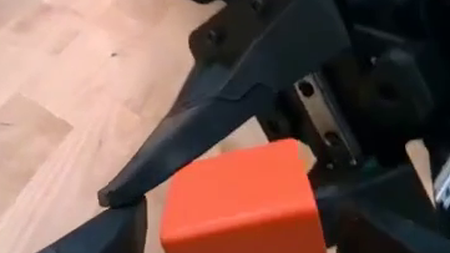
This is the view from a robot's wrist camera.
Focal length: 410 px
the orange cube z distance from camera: 0.084 m
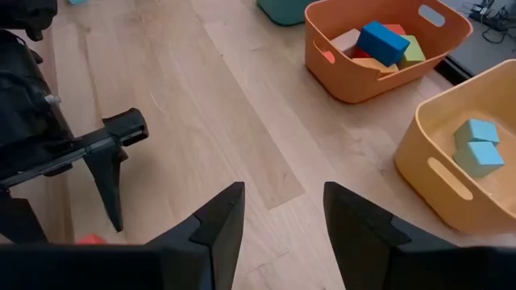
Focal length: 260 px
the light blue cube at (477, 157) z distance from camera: 0.288 m
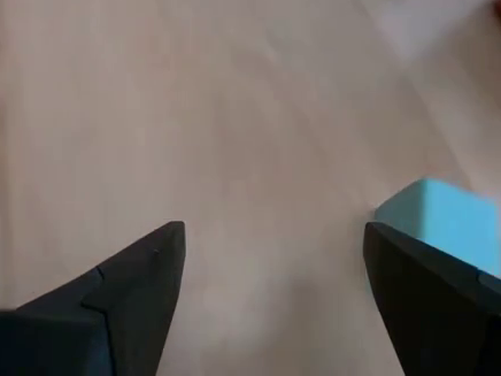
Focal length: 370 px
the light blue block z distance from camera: 0.121 m
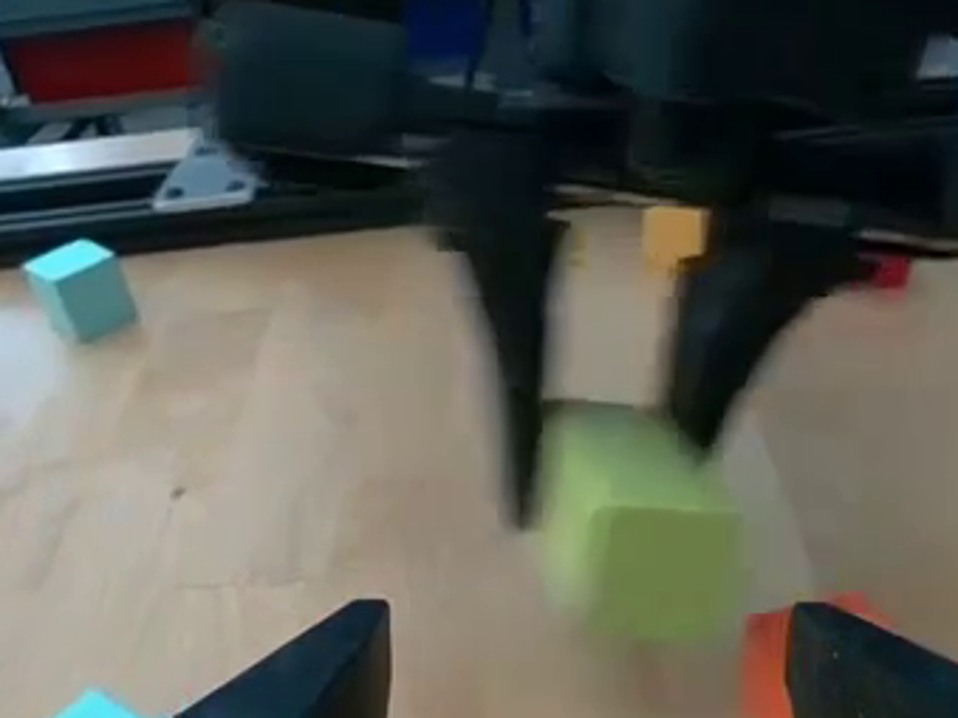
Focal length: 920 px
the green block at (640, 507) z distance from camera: 0.170 m
